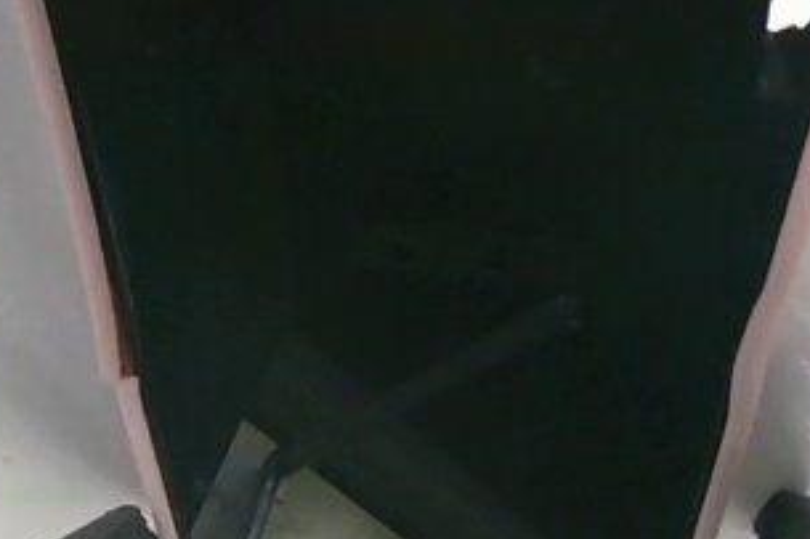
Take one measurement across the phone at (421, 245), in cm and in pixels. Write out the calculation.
Physical size ≈ 7.7 cm
Opposite edges: (86, 245), (795, 245)
Size in the image = 795 - 86 = 709 px
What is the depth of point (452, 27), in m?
0.095
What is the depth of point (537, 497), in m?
0.134
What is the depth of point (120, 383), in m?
0.128
